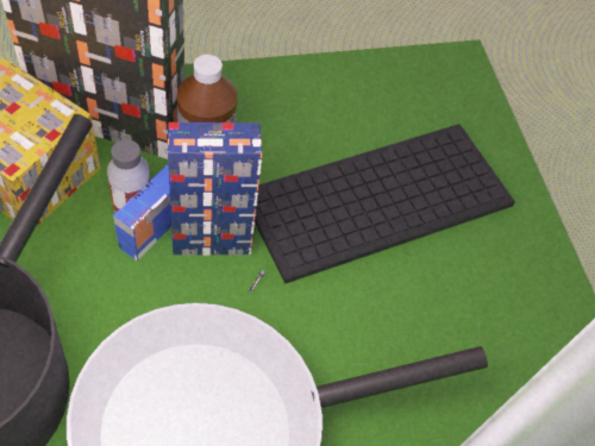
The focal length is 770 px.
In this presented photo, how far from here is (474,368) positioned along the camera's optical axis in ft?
2.47

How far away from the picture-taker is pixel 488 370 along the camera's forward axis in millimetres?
827

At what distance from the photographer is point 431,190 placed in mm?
934

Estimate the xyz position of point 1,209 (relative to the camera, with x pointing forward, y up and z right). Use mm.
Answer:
(863, 16, -338)

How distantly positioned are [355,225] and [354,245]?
0.098 ft

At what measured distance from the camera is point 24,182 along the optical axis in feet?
2.62

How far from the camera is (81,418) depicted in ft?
2.34

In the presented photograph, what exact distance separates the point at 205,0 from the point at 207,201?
4.487 feet

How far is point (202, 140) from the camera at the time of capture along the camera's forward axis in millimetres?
726

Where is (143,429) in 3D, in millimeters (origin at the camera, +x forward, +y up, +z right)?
(743, -204, -152)

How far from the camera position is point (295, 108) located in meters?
1.01

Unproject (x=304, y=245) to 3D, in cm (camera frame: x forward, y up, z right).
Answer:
(86.9, -2.5, 0.7)

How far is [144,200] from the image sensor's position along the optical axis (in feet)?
2.69

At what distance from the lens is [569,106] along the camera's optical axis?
1.94 metres
